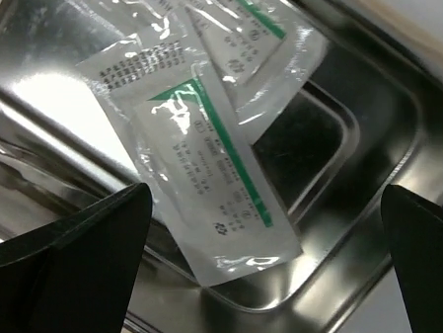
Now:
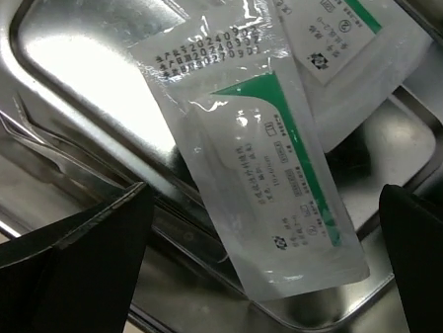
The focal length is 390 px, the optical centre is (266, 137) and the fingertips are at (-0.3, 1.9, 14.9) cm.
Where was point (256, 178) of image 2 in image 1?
[193, 171]
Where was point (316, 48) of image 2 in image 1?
[232, 55]
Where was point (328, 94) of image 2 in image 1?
[247, 93]
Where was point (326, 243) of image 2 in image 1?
[259, 225]
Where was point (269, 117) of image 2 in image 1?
[197, 116]
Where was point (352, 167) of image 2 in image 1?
[278, 155]
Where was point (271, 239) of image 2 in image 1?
[213, 226]
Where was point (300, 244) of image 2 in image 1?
[238, 228]
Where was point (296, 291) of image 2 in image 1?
[241, 273]
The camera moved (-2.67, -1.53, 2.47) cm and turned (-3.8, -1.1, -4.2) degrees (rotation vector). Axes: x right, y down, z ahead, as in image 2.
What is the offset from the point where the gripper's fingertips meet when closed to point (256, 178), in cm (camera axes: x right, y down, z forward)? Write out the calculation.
Same point in image 1: (193, 171)
Lens distortion: small
With the camera's turn undone = (193, 171) rotated by (3.8, 1.1, 4.2) degrees = (200, 140)
Shift in x = 200 - 256 = -56 px
Pixels from centre = 200 - 266 = -66 px
Depth = (focal length * move right - pixels from centre * move ahead) / shift = (390 * (-2.67) - (-66) * 2.47) / (-56) = (-1041.3 - (-163.02)) / (-56) = -878.28 / (-56) = 15.7 cm
Right of the camera = (x - centre x) * depth / focal length = (256 - 266) * 15.7 / 390 = -0.4 cm
Down from the camera = (y - centre y) * depth / focal length = (178 - 137) * 15.7 / 390 = 1.7 cm
Offset = (right, down, depth) - fingertips = (-0.4, 1.7, 15.7) - (-0.3, 1.9, 14.9) = (-0.1, -0.2, 0.8) cm
Between the fingers? maybe
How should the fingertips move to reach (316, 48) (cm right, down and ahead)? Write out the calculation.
Same point in image 1: (232, 55)
Lens distortion: small
With the camera's turn undone = (232, 55) rotated by (3.8, 1.1, 4.2) degrees = (246, 26)
Shift in x = 246 - 316 = -70 px
Pixels from centre = 246 - 266 = -20 px
Depth = (focal length * move right - pixels from centre * move ahead) / shift = (390 * (-2.67) - (-20) * 2.47) / (-70) = (-1041.3 - (-49.4)) / (-70) = -991.9 / (-70) = 14.2 cm
Right of the camera = (x - centre x) * depth / focal length = (316 - 266) * 14.2 / 390 = 1.8 cm
Down from the camera = (y - centre y) * depth / focal length = (48 - 137) * 14.2 / 390 = -3.2 cm
Offset = (right, down, depth) - fingertips = (1.8, -3.2, 14.2) - (-0.3, 1.9, 14.9) = (2.1, -5.1, -0.7) cm
Between the fingers? no
